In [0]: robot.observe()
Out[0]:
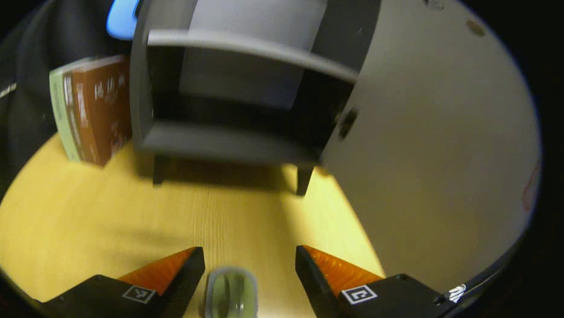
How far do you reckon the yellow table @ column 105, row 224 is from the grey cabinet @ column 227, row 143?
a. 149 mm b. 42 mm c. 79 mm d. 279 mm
d
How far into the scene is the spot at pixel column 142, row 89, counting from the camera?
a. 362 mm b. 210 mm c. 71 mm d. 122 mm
b
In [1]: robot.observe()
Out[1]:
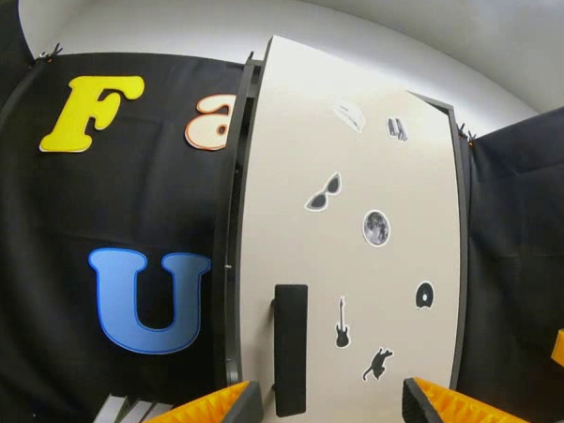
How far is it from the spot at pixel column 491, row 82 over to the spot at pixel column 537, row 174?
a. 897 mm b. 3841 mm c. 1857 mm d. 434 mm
c
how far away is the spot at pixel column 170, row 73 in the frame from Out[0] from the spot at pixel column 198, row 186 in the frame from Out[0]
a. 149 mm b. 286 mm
b
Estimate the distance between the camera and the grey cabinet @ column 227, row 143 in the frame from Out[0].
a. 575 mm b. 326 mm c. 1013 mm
b
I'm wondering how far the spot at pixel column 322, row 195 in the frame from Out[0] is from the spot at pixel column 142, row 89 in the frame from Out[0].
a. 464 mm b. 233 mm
a
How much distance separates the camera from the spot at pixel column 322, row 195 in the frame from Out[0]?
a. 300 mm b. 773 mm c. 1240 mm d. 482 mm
d
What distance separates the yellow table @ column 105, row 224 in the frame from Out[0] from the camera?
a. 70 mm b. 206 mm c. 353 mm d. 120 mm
b
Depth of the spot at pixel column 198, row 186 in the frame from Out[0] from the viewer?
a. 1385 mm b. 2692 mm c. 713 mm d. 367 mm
d
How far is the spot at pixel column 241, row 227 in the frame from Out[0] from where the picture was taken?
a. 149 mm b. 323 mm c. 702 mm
b
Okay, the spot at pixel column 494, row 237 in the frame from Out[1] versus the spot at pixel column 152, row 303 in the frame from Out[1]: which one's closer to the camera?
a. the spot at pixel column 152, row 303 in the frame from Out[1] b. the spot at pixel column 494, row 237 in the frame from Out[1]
a
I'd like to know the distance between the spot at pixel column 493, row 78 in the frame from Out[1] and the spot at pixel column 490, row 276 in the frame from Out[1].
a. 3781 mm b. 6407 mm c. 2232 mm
c
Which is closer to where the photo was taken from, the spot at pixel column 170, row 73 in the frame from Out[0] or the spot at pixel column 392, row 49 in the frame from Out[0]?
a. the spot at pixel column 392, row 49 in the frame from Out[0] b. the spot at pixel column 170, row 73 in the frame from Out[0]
a
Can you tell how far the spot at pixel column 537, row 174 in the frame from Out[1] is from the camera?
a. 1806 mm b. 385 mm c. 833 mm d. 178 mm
c
